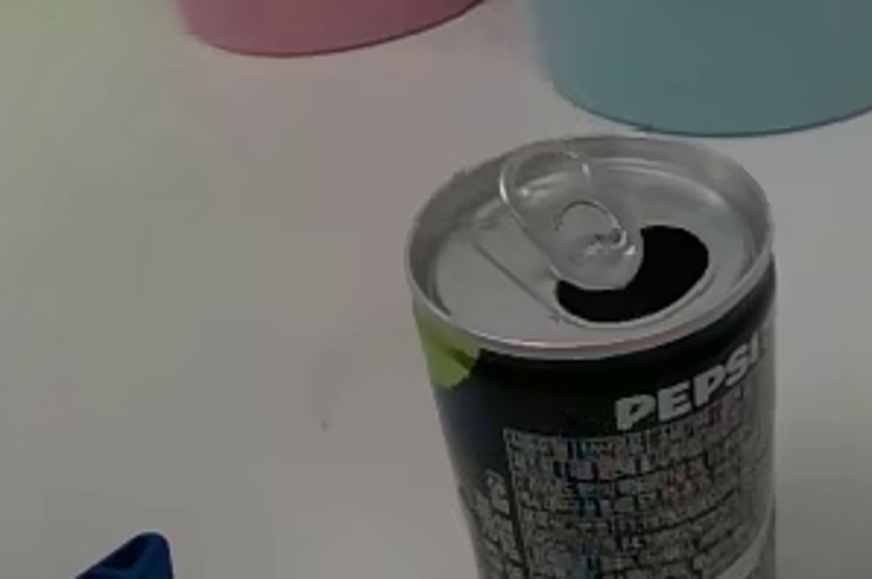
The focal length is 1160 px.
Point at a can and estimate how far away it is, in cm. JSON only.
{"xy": [604, 369], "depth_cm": 14.8}
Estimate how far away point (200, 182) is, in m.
0.390
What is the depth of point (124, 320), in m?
0.328
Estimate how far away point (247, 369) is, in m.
0.305
